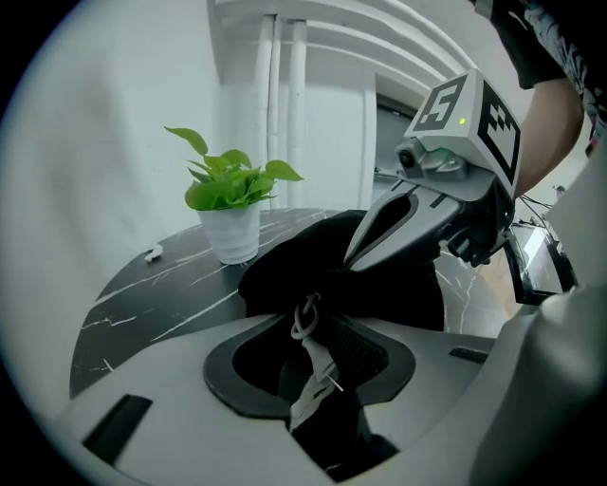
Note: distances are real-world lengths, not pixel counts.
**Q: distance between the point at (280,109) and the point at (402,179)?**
847 millimetres.

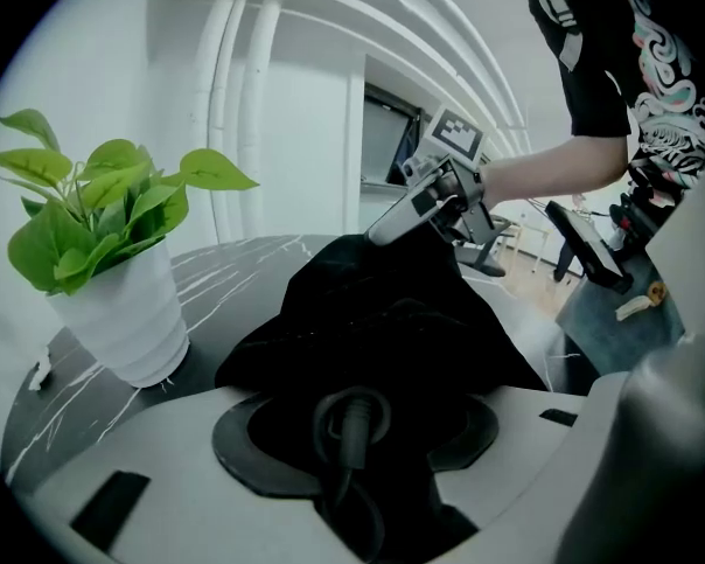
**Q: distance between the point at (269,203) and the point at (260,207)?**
160 millimetres.

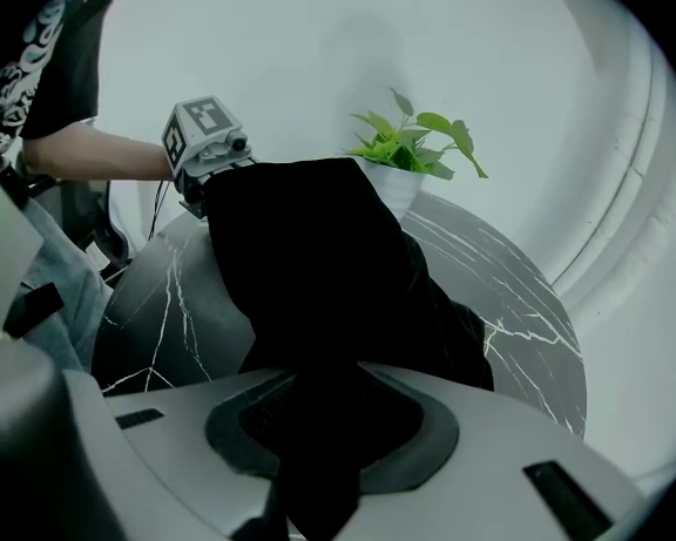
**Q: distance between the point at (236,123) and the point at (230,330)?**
250 millimetres.

